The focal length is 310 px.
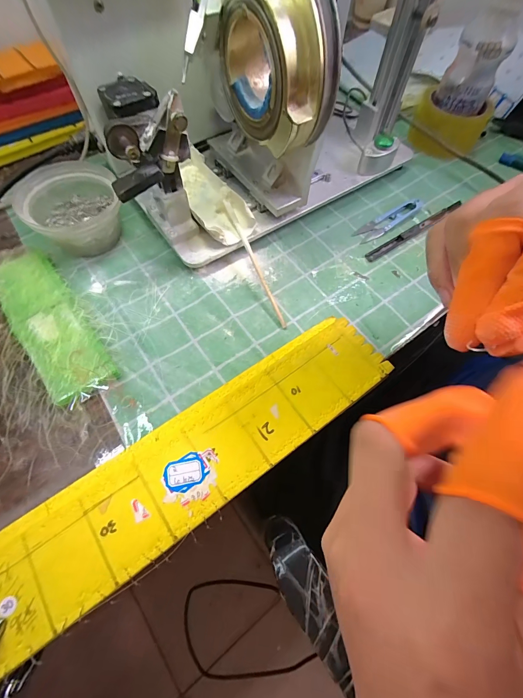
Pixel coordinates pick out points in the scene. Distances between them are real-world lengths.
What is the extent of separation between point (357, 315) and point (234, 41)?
260mm

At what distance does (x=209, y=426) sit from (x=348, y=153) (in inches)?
15.50

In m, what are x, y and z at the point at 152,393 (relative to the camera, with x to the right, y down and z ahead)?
(-0.099, 0.040, 0.278)

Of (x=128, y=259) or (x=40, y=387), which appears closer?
(x=40, y=387)

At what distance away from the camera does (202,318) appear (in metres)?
0.317

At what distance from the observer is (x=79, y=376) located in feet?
0.890

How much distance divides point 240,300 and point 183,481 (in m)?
0.187

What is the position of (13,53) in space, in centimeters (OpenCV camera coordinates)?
(-30.8, -36.7, 39.1)

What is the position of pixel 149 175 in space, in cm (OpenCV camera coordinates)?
(-9.2, -14.3, 25.6)

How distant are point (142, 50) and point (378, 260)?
319 millimetres

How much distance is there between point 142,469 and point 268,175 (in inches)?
12.67

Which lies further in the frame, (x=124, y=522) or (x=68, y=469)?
(x=68, y=469)

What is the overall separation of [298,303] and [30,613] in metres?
0.312

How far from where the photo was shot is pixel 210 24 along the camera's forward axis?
9.41 inches

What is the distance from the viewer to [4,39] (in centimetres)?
38.5

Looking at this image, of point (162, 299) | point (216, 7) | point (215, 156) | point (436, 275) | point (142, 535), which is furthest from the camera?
point (215, 156)

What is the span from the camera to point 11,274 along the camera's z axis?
31.6cm

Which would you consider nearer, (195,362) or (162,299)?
(195,362)

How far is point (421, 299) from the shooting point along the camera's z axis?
335 millimetres

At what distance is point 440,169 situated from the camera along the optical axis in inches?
17.19

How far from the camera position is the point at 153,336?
0.304m

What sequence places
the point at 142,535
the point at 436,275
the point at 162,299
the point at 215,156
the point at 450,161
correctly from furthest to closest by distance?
the point at 450,161
the point at 215,156
the point at 162,299
the point at 142,535
the point at 436,275

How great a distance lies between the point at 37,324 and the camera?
0.958 feet
